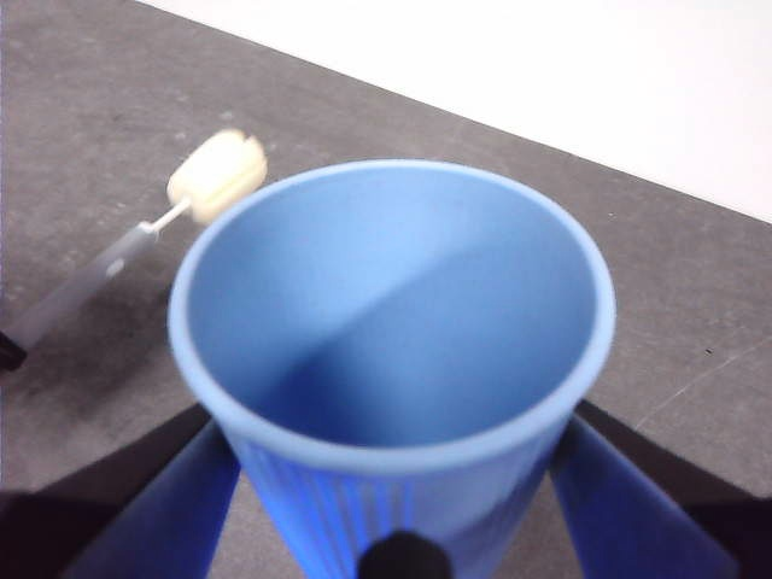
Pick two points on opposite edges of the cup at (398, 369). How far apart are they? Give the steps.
Actual span ≈ 5.9 cm
Edge pixels: (179, 369), (600, 369)
Apparent span = 600 − 179 = 421 px
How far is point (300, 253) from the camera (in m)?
0.121
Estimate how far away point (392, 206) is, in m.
0.122
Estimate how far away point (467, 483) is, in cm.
7.0
